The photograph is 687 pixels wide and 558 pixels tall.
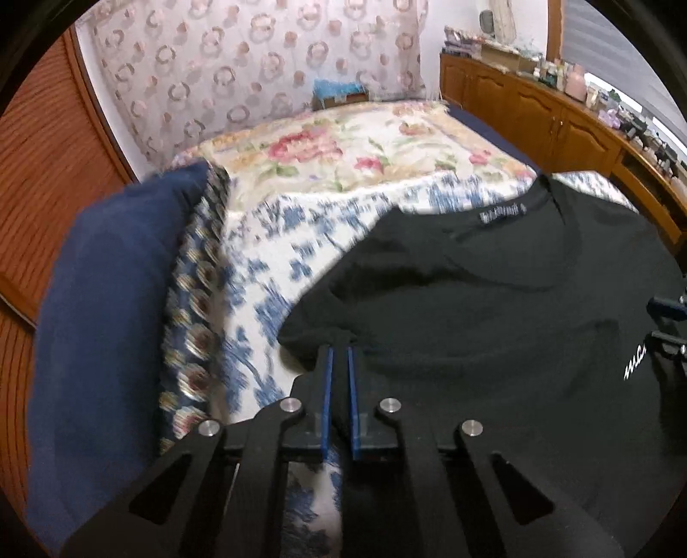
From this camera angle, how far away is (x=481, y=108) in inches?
52.29

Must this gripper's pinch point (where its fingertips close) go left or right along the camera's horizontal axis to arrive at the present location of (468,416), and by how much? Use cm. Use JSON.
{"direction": "right", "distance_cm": 6.2}

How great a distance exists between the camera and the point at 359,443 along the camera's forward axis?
6.2 centimetres

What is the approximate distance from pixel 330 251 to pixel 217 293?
90 mm

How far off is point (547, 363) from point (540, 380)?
0.043 feet

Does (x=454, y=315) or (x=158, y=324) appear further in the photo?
(x=454, y=315)

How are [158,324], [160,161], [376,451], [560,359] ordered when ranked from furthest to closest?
[160,161], [560,359], [158,324], [376,451]

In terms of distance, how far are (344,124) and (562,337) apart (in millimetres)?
1099

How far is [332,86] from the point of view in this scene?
1410 millimetres

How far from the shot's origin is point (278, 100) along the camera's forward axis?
1.443 meters

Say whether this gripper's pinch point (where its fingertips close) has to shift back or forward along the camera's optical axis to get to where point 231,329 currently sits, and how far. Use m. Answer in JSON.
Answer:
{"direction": "forward", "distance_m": 0.032}

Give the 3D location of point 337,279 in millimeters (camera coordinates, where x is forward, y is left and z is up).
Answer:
(156, 2, 4)

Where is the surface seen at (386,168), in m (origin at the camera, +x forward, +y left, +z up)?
(0.715, -0.132, 0.342)

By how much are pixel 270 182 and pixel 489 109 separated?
5.130 feet

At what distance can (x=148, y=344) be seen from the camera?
8.4 centimetres

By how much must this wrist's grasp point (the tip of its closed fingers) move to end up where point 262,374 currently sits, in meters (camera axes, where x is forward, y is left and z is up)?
(0.014, 0.046, -0.017)

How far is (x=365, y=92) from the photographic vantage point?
1.408 meters

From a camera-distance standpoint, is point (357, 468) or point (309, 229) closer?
point (357, 468)

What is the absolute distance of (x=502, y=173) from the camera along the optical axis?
26.63 inches

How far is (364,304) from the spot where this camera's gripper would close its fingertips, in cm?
3.9

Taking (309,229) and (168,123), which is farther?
(168,123)

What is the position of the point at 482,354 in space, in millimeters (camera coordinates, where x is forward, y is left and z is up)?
(124, -76, -37)

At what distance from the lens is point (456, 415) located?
109mm

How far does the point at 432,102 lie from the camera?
1081mm

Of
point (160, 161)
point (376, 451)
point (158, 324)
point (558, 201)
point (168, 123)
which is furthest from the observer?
point (160, 161)

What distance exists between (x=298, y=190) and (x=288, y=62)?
1337 millimetres

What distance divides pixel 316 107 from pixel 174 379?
6.200 ft
